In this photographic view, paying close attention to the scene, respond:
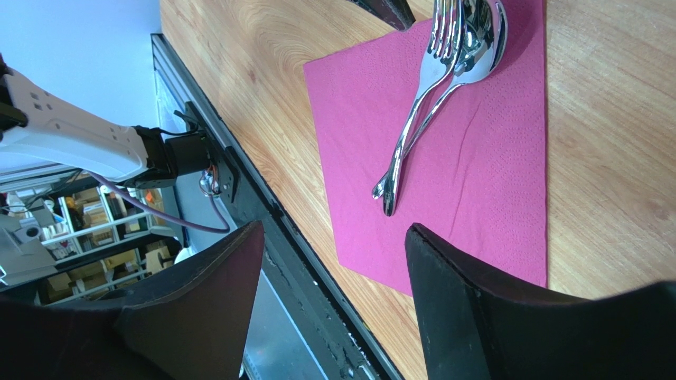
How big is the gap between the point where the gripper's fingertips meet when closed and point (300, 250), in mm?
294

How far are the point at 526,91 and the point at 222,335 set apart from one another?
0.572 feet

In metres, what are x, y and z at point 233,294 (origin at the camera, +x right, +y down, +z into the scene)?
(-0.032, 0.034, 0.108)

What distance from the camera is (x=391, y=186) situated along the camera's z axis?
25.8cm

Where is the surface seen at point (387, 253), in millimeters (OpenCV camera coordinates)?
(46, 56, 292)

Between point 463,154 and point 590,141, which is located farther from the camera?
point 463,154

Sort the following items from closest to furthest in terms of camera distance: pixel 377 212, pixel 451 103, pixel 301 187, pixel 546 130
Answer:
pixel 546 130 < pixel 451 103 < pixel 377 212 < pixel 301 187

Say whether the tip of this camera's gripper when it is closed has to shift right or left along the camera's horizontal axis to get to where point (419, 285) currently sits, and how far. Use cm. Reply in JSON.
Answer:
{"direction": "right", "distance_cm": 3.1}

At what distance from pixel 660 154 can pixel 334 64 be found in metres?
0.212

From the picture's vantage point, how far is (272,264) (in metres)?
0.489

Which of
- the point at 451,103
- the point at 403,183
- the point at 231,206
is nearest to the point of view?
the point at 451,103

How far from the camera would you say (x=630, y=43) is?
136 mm

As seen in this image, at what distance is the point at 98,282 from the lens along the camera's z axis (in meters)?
4.195

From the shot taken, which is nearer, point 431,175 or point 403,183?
point 431,175

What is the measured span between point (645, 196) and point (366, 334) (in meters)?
0.290

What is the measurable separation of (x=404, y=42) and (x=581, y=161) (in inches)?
4.86

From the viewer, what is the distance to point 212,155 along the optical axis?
55.4 cm

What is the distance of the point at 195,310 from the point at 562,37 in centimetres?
18.3

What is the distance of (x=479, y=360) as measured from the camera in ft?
0.235

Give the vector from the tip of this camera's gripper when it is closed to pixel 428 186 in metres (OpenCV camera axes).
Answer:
(0.067, -0.019, 0.087)

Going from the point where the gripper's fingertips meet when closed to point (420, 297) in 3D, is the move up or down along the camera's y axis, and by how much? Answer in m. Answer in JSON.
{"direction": "down", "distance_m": 0.022}

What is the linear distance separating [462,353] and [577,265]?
0.439 feet

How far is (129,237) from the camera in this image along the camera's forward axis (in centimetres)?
403.0

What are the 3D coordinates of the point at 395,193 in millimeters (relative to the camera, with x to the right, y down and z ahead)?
(47, 4, 256)

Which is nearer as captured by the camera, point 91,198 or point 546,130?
point 546,130

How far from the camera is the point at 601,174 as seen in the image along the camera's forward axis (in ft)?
0.511

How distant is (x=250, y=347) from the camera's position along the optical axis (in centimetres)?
72.8
